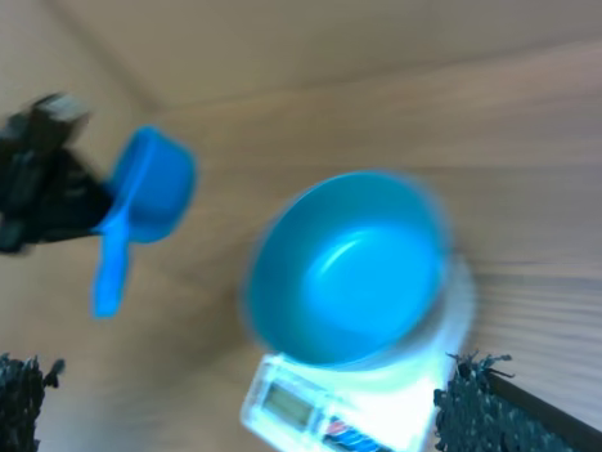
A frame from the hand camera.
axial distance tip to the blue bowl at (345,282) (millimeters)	262
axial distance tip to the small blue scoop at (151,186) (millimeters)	211
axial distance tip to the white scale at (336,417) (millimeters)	176
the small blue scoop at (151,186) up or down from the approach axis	down
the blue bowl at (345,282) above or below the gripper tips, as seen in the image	above
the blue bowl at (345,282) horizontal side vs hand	right
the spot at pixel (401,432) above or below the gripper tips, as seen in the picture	below
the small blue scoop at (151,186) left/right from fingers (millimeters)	left: 71
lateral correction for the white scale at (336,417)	right
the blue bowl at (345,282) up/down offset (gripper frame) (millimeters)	down: 135
